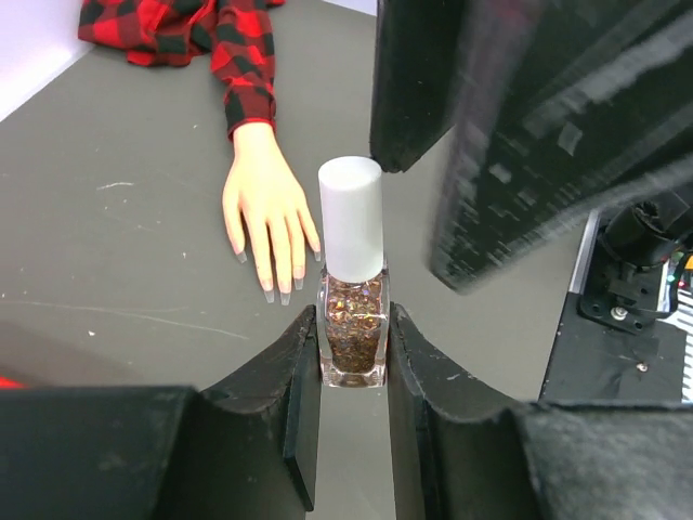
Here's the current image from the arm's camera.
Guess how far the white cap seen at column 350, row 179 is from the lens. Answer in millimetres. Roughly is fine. 101
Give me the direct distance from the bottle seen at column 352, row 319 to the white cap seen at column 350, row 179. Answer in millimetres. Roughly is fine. 38
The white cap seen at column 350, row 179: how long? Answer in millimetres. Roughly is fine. 33
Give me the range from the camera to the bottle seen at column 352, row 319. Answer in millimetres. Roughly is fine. 115
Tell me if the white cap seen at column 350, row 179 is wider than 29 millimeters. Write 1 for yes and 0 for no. 0
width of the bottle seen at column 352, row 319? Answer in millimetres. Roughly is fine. 19
